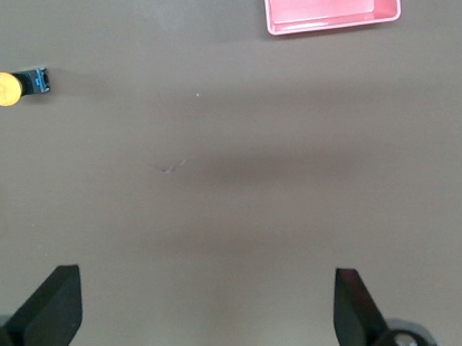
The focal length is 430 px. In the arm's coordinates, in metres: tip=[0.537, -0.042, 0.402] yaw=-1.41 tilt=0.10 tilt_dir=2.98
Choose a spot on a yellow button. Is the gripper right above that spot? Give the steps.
Yellow button: at (3, 86)
Where the gripper would land: (238, 102)
Gap right in the picture ≈ -0.262 m
Gap up in the picture ≈ 0.033 m
Picture right, in the arm's axes = (cos(yaw), sin(yaw)) = (cos(-1.41), sin(-1.41)) = (0.160, -0.987)
Picture up, in the arm's axes = (-sin(yaw), cos(yaw)) = (0.987, 0.160)
Move = gap right · picture right + gap up · picture up = -0.262 · (0.160, -0.987) + 0.033 · (0.987, 0.160) = (-0.009, 0.264) m
Goal = tip + move = (0.537, -0.042) + (-0.009, 0.264) = (0.528, 0.222) m
Length of the move = √((-0.009)² + 0.264²) = 0.264 m
Lined up (within 0.02 m)? 0.264 ≥ 0.02, so no
